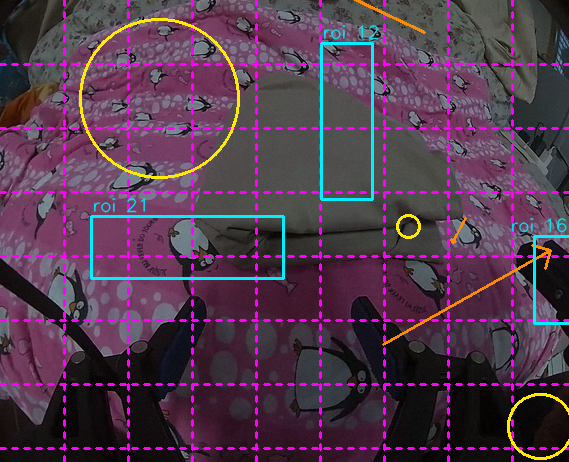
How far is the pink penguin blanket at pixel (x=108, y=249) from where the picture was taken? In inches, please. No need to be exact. 6
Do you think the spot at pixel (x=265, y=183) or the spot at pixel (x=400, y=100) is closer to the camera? spot at pixel (x=265, y=183)
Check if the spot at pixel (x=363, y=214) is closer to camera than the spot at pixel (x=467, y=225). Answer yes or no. Yes.
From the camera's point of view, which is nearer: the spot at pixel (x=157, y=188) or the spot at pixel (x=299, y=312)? spot at pixel (x=299, y=312)
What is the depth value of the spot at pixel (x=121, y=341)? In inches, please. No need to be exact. 4
